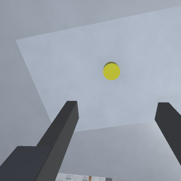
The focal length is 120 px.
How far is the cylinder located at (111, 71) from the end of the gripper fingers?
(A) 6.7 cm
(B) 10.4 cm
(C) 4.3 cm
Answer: B
